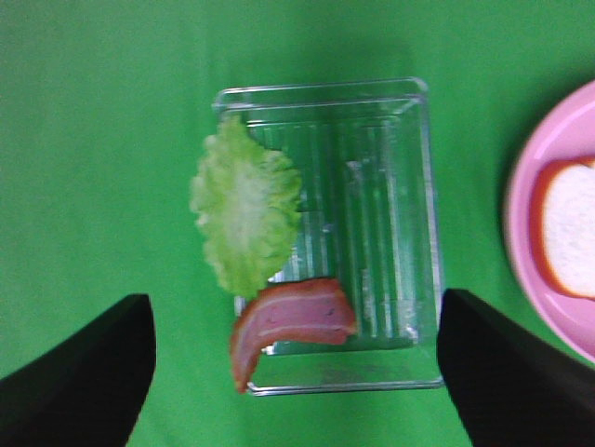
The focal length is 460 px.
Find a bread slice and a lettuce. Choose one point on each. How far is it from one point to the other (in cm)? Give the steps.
Bread slice: pixel (562, 197), depth ~ 31.5 cm
Lettuce: pixel (246, 185), depth ~ 31.0 cm
Gap in the image plane ~ 21.5 cm
Depth gap = 31.5 - 31.0 = 0.5 cm
Straight-line distance = sqrt(gap in the image plane**2 + depth gap**2) = sqrt(21.5**2 + 0.5**2) = 21.5 cm
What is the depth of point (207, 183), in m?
0.26
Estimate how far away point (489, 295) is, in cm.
34.5
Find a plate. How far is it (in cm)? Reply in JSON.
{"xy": [564, 135], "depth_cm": 32.7}
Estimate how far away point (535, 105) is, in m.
0.34
